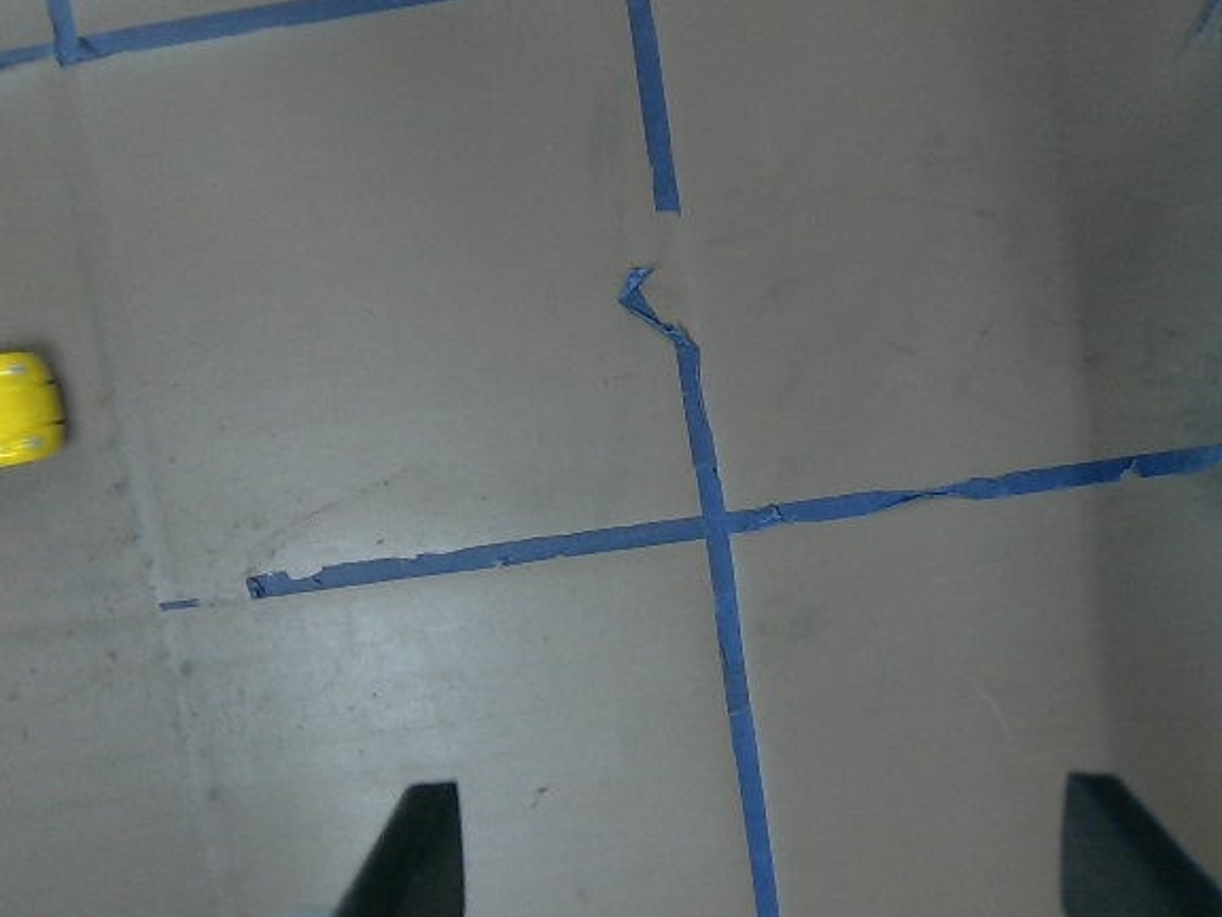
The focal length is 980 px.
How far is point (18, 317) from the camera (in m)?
0.425
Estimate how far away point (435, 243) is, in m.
0.415
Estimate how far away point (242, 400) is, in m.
0.426
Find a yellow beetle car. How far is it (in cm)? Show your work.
Location: (30, 400)
Edges: (32, 353), (32, 461)
Size in pixels = 461 − 353 = 108 px
Real size ≈ 4.7 cm
Distance from the camera = focal length × real size / size in pixels = 980 × 4.7 / 108 = 42.6 cm
